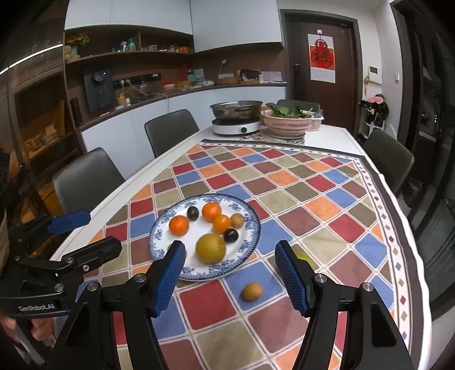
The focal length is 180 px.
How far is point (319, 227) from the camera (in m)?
0.315
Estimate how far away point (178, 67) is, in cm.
176.7
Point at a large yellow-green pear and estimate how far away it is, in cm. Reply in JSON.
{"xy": [211, 248], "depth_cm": 25.5}
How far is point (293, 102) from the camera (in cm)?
116.7
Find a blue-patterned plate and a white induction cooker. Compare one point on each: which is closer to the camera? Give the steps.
Blue-patterned plate: pixel (250, 227), depth ≈ 32.4 cm
White induction cooker: pixel (237, 125), depth ≈ 75.2 cm
Comparison: 32.4 < 75.2
Answer: blue-patterned plate
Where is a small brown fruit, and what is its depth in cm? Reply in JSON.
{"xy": [237, 219], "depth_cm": 32.6}
